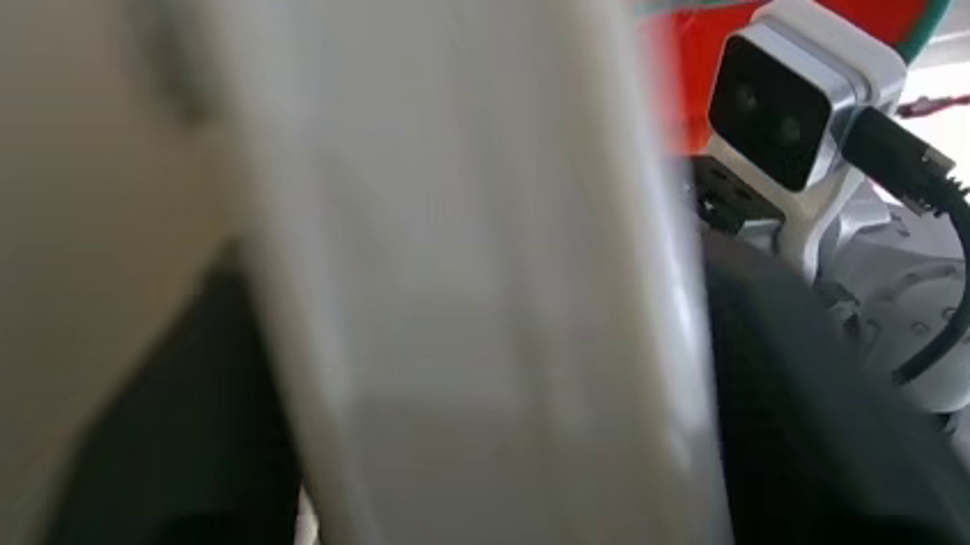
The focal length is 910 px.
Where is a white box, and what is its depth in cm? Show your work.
Pixel: (437, 279)
Endpoints: (258, 292), (684, 209)
Size in the image = √((684 - 258)² + (292 - 209)²) = 434 px
True size ≈ 3.0 cm
Depth = focal length × true size / size in the image = 910 × 3.0 / 434 = 6.3 cm
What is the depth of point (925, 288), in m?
0.264
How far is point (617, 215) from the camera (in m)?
0.061
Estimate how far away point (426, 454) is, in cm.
6.2
